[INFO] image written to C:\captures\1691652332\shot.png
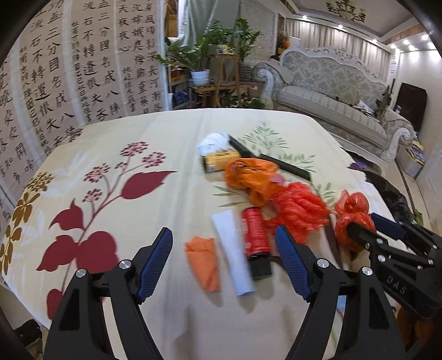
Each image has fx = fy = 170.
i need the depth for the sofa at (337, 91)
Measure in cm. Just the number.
149.9
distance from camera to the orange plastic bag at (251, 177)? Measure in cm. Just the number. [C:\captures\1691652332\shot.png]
16.8
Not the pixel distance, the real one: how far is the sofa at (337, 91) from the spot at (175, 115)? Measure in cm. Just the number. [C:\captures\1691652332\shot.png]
212.2
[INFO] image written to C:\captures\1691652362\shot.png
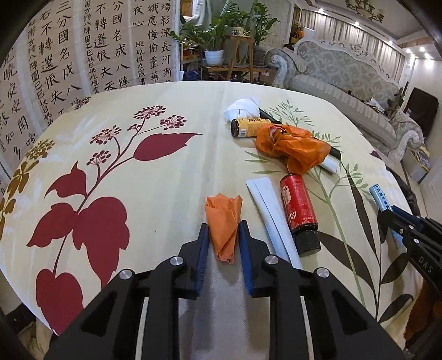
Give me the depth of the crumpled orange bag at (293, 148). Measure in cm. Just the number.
13.9
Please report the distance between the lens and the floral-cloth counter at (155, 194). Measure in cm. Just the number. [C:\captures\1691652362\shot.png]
14.6
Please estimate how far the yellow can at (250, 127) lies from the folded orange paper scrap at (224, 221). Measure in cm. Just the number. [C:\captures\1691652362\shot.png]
12.9
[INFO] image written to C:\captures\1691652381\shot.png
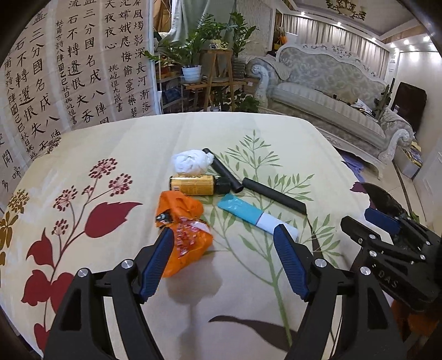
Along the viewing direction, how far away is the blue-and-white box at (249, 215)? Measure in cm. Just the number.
17.7
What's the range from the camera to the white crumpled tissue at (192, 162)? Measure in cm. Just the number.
19.6
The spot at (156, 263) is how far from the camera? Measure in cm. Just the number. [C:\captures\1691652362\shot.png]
10.7
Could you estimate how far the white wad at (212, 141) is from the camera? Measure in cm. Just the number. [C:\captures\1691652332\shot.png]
24.4
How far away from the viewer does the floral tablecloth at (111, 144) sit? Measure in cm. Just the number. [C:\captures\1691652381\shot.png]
28.1
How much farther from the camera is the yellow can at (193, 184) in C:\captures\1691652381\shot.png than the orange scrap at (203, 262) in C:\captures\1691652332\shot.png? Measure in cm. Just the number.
5.2
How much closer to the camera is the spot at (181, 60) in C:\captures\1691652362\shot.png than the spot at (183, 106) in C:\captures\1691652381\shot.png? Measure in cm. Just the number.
45.2
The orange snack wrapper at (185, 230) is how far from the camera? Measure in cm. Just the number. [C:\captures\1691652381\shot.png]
13.0
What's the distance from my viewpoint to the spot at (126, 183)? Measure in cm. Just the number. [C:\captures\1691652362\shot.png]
15.1
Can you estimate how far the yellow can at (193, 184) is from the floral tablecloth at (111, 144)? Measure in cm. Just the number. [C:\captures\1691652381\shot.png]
23.1
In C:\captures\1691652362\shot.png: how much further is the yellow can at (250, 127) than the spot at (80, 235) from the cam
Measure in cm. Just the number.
8.8
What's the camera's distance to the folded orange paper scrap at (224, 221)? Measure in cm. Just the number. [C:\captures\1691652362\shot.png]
11.8
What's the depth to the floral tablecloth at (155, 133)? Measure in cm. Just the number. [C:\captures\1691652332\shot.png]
32.9
